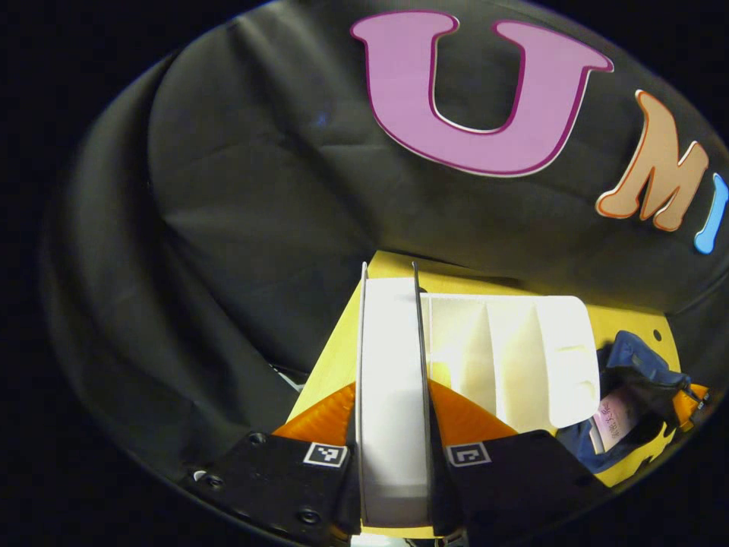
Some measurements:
Can you see whether the point at (339, 171) or the point at (263, 410) is farther from the camera?
That would be the point at (263, 410).

How far does the camera sit from the point at (294, 446)?
The point at (294, 446) sits about 6.5 centimetres away.

How far does the camera sit from the point at (320, 339)?
It's roughly 70.9 centimetres from the lens.

Which is nearest the camera out of the point at (513, 113) and the point at (382, 109)?
The point at (513, 113) is closest.

How far is the point at (235, 382) from me, looking through this camera?
About 51.5 centimetres from the camera.

Taking depth into account, what's the distance between the point at (339, 171) and the point at (320, 339)?
Approximately 54.6 centimetres.

